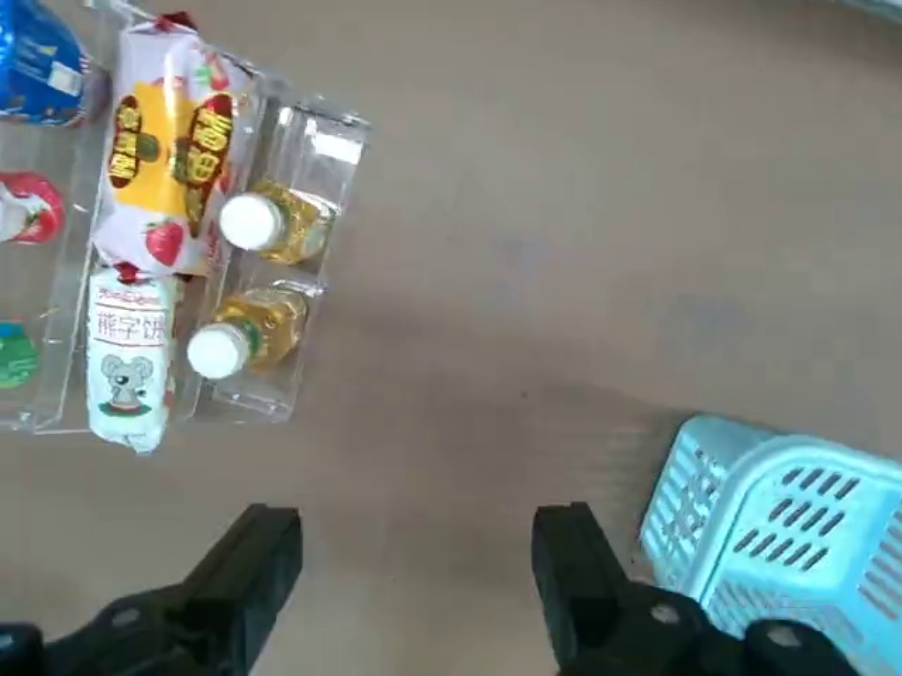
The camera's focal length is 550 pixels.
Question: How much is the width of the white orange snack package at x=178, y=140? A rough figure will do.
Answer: 99 millimeters

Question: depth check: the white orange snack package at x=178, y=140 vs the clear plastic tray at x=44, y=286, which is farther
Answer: the clear plastic tray

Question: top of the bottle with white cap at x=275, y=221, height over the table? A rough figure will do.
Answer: 159 millimeters

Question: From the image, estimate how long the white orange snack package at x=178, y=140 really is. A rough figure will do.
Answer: 163 millimeters

